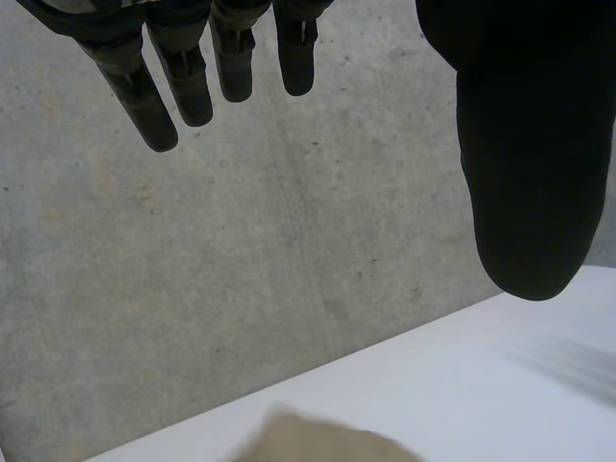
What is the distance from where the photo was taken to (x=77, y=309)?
0.626 meters

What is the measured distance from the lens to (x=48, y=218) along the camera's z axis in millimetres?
609

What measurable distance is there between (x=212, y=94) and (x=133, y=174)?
197mm

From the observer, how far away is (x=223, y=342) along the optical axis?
2.281 feet

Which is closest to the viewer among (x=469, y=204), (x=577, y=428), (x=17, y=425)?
(x=577, y=428)

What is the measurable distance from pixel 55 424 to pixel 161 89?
23.39 inches

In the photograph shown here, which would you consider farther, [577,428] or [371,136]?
[371,136]

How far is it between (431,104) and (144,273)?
66.0cm

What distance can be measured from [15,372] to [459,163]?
91.4cm

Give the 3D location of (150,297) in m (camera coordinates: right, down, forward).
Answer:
(-0.276, 0.111, 0.658)

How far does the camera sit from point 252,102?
2.276ft

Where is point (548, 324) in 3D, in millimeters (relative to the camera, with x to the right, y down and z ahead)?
(422, 160, 660)

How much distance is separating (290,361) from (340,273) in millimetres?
196

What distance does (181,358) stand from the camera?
675 mm

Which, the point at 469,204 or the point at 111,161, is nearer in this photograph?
the point at 111,161

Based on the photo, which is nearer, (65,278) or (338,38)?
(65,278)

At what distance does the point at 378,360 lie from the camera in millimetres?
711

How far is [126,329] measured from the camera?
64.9 cm

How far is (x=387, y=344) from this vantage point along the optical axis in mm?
764

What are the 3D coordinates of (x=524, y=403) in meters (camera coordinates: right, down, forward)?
(0.275, 0.217, 0.479)

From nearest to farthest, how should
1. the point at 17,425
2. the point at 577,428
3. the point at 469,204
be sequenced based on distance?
1. the point at 577,428
2. the point at 17,425
3. the point at 469,204

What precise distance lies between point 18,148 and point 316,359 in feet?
2.062

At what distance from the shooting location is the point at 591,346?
1.847 ft
